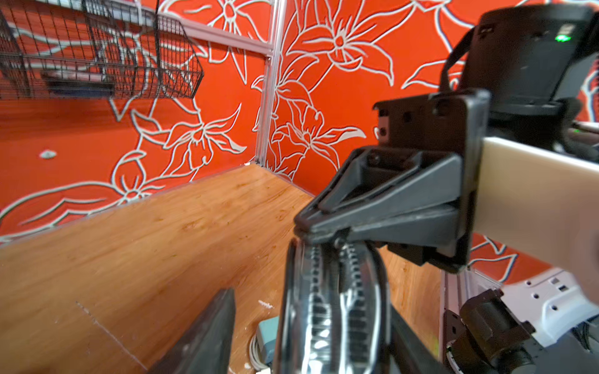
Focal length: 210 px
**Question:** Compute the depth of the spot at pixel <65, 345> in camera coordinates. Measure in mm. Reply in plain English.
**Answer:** From the lens, the spot at pixel <65, 345> is about 297 millimeters away.

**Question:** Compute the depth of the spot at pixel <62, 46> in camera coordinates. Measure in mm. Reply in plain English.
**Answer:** From the lens, the spot at pixel <62, 46> is about 357 millimeters away.

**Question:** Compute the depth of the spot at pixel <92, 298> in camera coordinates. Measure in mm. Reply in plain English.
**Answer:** From the lens, the spot at pixel <92, 298> is about 348 millimeters away.

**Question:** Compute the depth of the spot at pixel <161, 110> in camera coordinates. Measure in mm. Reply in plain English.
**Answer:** From the lens, the spot at pixel <161, 110> is about 536 millimeters away.

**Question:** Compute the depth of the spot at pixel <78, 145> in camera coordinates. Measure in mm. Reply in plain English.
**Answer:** From the lens, the spot at pixel <78, 145> is about 436 millimeters away.

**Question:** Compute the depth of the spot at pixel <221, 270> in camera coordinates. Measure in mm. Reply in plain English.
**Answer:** From the lens, the spot at pixel <221, 270> is about 436 millimeters away.

